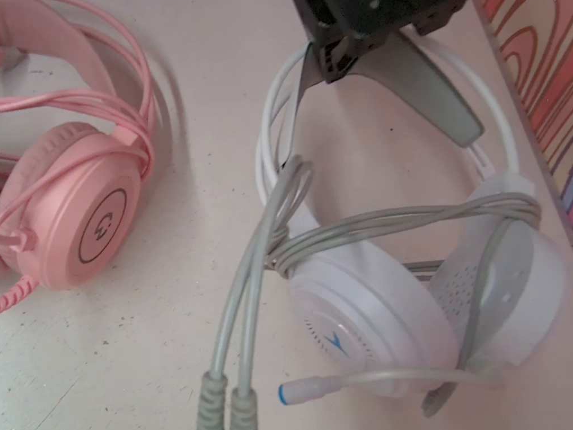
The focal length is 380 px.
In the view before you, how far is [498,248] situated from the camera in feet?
0.754

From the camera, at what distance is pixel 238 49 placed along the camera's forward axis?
0.375 m

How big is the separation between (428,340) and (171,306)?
0.188 m

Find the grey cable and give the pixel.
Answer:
(239, 284)

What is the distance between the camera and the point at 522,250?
0.713ft

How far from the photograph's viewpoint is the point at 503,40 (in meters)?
0.531

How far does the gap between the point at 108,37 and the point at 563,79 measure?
48.5 cm

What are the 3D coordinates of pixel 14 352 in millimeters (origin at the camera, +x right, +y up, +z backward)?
(-194, -92, -238)

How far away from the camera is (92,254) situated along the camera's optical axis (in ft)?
0.776

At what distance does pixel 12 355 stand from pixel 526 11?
0.621m

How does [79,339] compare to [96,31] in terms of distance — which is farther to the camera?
[96,31]

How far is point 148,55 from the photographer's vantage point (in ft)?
1.110

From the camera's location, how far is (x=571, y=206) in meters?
0.496

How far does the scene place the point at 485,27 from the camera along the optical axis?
51.5 centimetres

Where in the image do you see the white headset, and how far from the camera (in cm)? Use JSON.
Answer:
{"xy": [370, 308], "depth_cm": 18.2}

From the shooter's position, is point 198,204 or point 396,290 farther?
point 198,204

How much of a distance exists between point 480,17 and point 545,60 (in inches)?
3.38

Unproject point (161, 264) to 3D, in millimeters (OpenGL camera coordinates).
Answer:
(-102, -38, -293)

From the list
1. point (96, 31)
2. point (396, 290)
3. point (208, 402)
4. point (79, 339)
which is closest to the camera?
point (208, 402)
